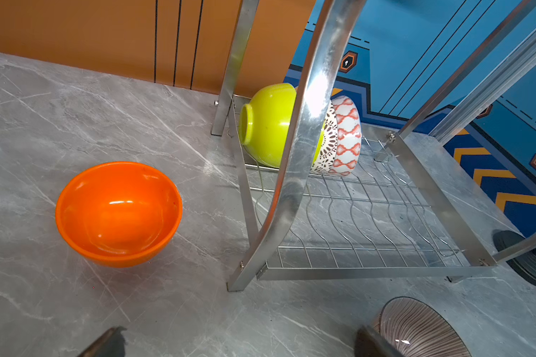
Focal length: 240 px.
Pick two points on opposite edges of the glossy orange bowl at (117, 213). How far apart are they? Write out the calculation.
True size ≈ 11.1 cm
Opposite edges: (70, 180), (167, 243)
Apparent size = √((167 − 70)² + (243 − 180)²) = 116 px
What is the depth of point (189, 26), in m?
0.431
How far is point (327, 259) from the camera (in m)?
0.346
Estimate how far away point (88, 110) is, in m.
0.372
